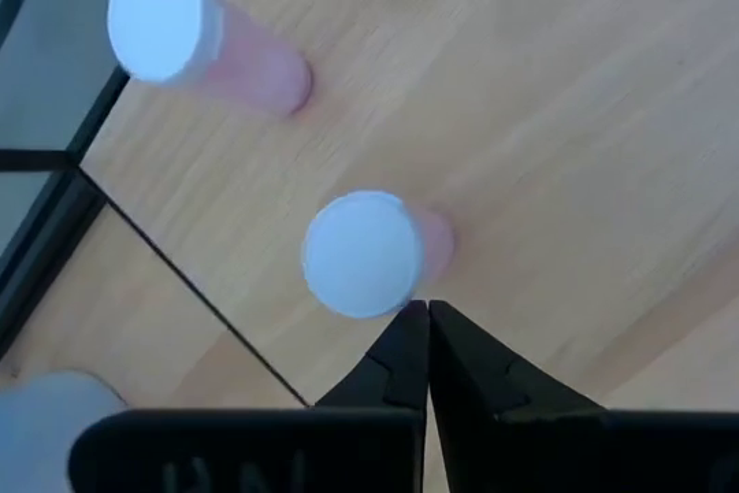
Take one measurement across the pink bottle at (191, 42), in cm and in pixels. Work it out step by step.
Physical size ≈ 6.3 cm
Edge pixels: (108, 22), (309, 72)
Size in pixels = √((309 − 108)² + (72 − 22)²) = 207 px
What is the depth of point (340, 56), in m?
0.153
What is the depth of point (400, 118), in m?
0.150
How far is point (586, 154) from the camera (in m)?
0.136
